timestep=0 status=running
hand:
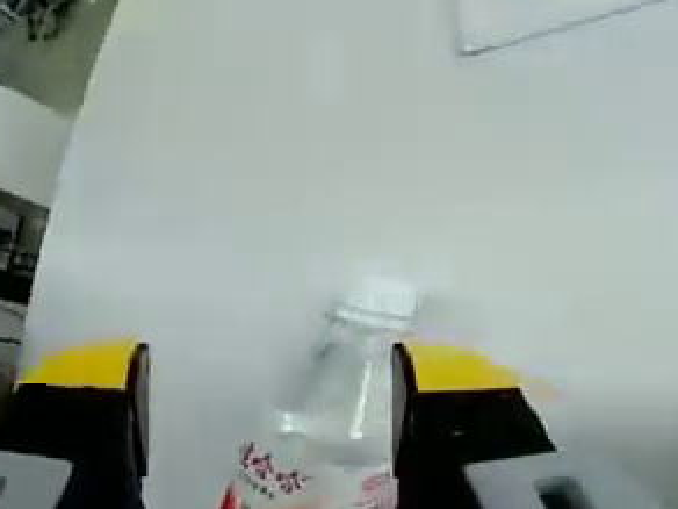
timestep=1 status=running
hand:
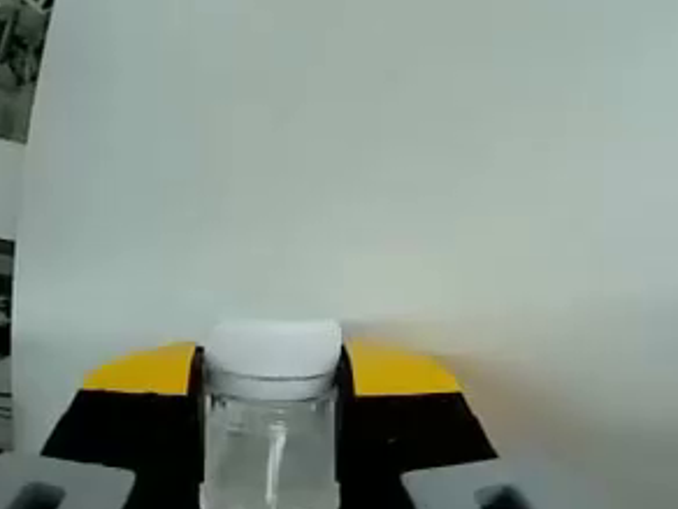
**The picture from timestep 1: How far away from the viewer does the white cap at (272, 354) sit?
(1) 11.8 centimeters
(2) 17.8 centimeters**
(1) 11.8 centimeters

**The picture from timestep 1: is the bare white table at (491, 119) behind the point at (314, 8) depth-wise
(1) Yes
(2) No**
(2) No

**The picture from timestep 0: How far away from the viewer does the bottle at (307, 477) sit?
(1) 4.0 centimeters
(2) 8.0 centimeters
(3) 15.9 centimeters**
(3) 15.9 centimeters

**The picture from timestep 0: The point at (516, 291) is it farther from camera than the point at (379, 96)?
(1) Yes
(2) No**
(2) No

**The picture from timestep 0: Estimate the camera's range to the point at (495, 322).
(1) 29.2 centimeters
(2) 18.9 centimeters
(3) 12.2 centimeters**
(2) 18.9 centimeters

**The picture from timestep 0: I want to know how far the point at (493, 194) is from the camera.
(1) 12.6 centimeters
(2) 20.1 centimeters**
(2) 20.1 centimeters

